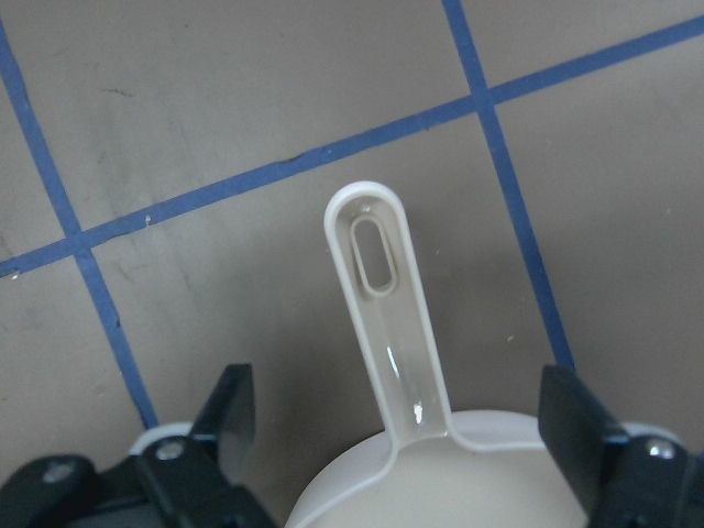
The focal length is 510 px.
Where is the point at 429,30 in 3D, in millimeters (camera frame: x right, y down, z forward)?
(40, -128, 281)

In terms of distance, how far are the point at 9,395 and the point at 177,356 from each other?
0.10m

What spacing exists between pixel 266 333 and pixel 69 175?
0.461 feet

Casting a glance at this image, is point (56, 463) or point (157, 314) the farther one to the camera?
point (157, 314)

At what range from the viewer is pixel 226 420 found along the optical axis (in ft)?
0.38

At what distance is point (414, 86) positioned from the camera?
0.926ft

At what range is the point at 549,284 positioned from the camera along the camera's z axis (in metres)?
0.29

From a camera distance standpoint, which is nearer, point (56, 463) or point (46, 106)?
point (56, 463)

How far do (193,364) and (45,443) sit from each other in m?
0.10

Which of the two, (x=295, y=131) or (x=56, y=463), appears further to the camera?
(x=295, y=131)

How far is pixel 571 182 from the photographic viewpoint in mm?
285

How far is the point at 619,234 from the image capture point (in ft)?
0.94

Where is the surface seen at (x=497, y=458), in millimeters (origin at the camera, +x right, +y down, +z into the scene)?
(76, 105, 274)

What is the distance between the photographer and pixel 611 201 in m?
0.29

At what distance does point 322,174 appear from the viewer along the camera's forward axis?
0.931 ft

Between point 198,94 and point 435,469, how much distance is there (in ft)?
0.80

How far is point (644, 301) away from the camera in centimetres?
28.8

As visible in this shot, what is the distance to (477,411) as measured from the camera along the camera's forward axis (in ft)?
0.94

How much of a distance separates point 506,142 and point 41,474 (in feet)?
0.85

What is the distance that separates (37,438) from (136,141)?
178 millimetres

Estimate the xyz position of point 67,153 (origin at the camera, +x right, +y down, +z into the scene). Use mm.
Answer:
(-161, -61, 282)
